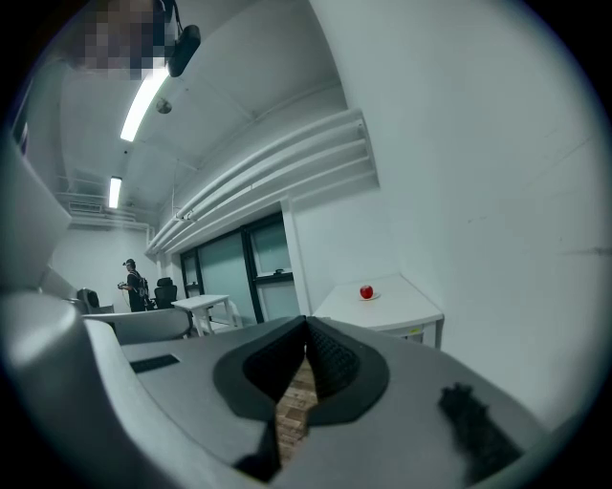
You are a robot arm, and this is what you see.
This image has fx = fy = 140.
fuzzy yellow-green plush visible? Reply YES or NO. NO
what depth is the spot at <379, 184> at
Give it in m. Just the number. 1.25
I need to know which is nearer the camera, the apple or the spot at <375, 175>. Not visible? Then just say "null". apple
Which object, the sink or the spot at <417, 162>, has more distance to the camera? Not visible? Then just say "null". null
